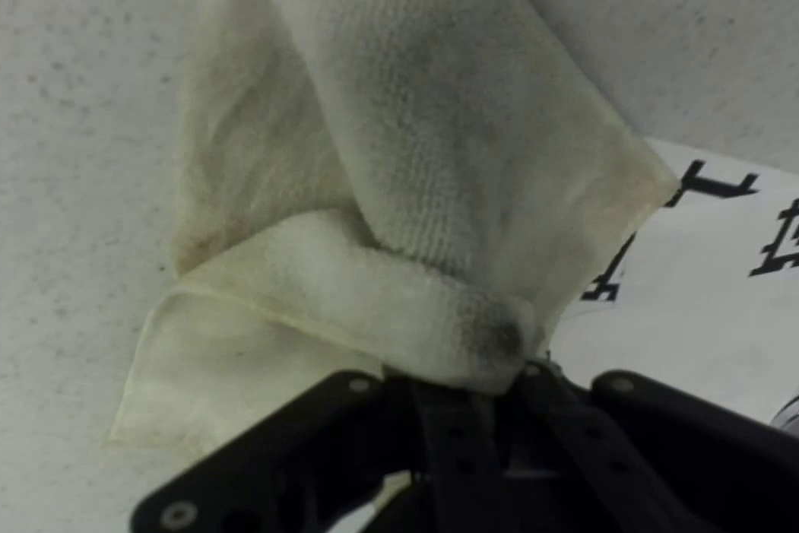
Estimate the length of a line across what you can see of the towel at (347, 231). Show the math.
True size ≈ 16.5 cm
Opposite edges: (175, 231), (632, 231)
Apparent size = 632 - 175 = 457 px
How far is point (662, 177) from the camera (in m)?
0.20
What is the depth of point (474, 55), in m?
0.16
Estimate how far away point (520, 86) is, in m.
0.17
